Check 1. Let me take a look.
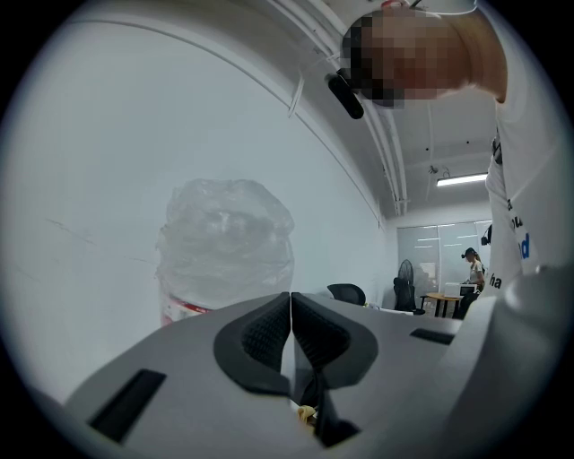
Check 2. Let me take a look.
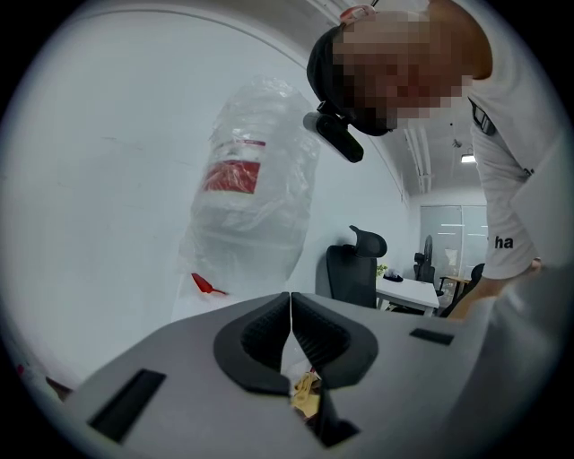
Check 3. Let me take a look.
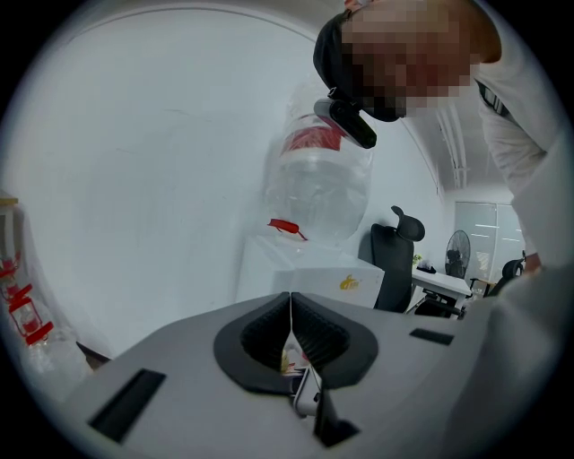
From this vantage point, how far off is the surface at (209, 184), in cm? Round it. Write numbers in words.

Thirty-five centimetres

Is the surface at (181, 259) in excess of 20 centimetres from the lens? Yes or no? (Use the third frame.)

Yes

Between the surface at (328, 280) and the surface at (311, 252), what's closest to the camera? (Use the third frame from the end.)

The surface at (311, 252)

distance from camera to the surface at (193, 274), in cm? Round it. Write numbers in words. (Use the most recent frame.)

Thirty-four centimetres

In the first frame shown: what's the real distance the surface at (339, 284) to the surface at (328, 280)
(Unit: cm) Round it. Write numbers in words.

Ten centimetres

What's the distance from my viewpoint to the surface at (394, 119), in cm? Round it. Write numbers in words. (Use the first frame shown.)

Ninety-six centimetres

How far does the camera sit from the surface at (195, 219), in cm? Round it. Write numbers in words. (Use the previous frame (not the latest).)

Twenty centimetres

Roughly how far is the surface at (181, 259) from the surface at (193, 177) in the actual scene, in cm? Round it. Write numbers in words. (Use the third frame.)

Twenty-four centimetres

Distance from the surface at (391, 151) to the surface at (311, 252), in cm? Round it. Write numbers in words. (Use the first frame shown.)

One hundred eighty-four centimetres

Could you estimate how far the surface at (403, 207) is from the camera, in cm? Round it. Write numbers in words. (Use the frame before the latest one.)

Two hundred twenty-one centimetres

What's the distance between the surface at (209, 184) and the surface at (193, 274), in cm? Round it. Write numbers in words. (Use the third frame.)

Twenty-seven centimetres

